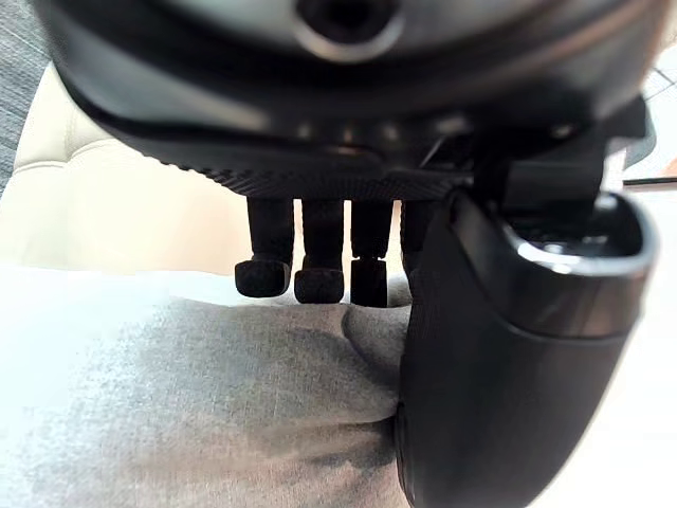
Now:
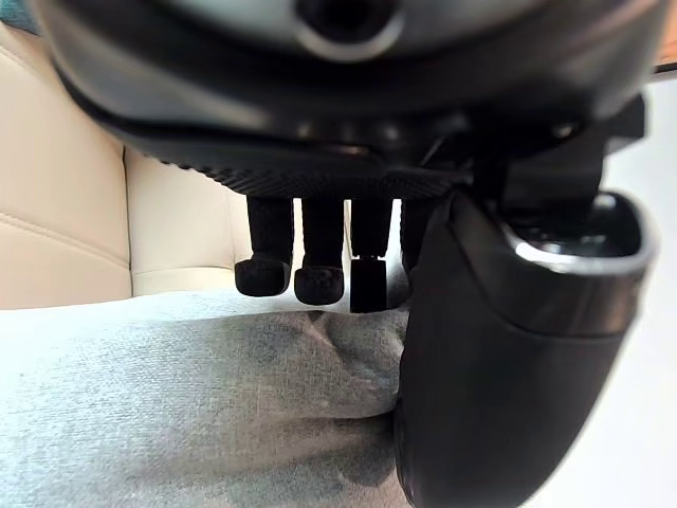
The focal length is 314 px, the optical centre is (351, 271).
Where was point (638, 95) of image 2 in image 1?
on the gripper
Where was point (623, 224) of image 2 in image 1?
on the gripper
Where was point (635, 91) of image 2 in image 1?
on the gripper
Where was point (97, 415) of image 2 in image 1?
moved
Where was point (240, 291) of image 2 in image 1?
on the gripper
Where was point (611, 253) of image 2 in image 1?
on the gripper
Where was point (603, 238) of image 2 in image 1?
on the gripper
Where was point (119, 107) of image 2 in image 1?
on the gripper
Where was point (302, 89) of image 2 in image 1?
on the gripper
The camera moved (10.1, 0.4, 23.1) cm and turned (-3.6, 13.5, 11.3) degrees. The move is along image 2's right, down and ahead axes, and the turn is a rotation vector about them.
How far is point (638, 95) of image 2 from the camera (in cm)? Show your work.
Match in image 1: it moves with the camera, so can't triangulate
Estimated depth ≈ 4.7 cm
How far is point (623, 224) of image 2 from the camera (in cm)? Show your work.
Match in image 1: it moves with the camera, so can't triangulate
Estimated depth ≈ 4.9 cm
